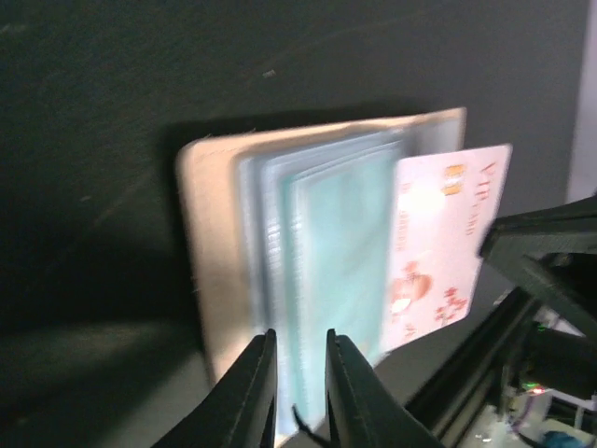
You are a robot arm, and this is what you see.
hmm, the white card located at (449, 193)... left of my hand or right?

Right, no doubt.

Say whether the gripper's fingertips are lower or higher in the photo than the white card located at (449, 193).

In the photo, the gripper's fingertips appear lower than the white card located at (449, 193).

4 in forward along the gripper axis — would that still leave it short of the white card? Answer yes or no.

No

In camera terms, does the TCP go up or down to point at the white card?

Shift up, then it points at the white card.

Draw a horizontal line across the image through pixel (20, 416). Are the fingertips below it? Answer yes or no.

No.

